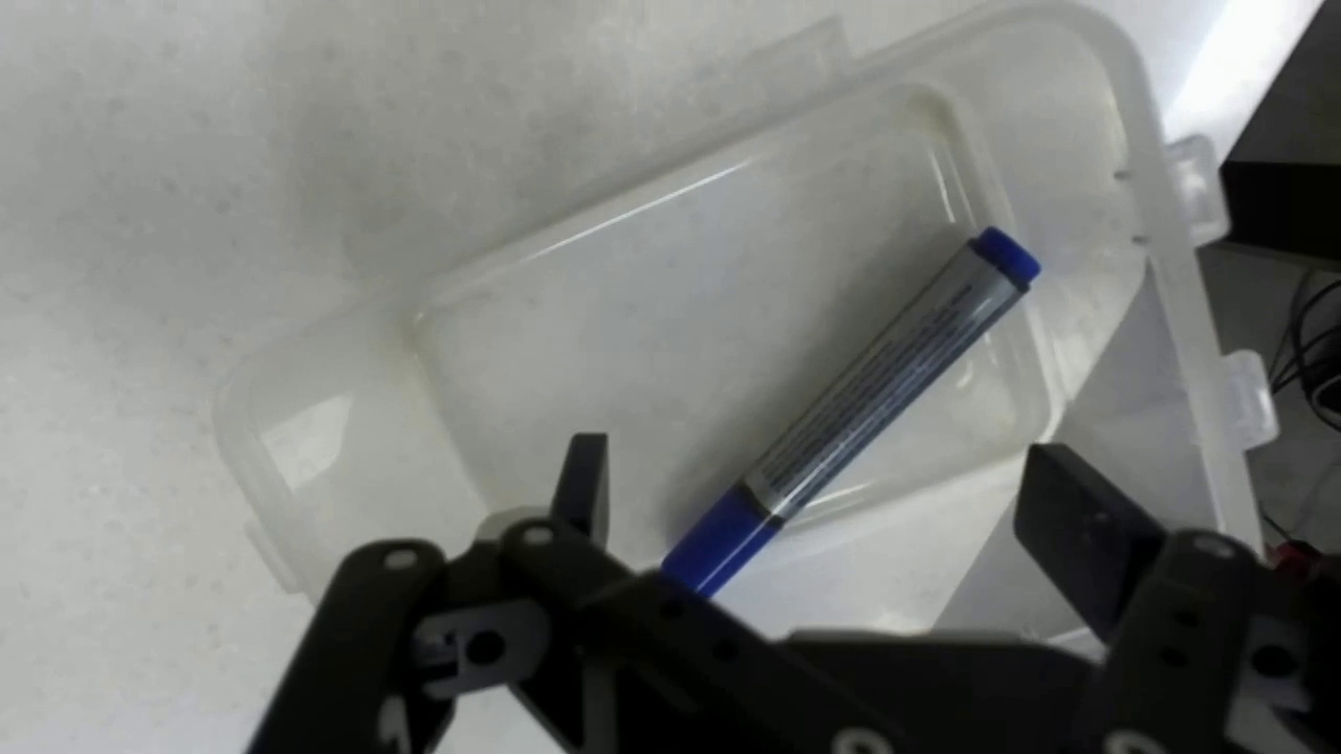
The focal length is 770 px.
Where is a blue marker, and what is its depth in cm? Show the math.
Position in the image: (875, 393)
Opposite edges: (825, 390), (875, 438)
Size in the image = sqrt((875 - 825)**2 + (438 - 390)**2) = 69 px
Actual size ~ 1.8 cm
Depth = focal length * actual size / size in the image = 770 * 1.8 / 69 = 20.1 cm
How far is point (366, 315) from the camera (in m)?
0.217
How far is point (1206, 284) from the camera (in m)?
1.066
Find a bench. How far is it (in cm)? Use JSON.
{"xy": [137, 345], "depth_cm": 22.5}
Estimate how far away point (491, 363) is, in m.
0.219
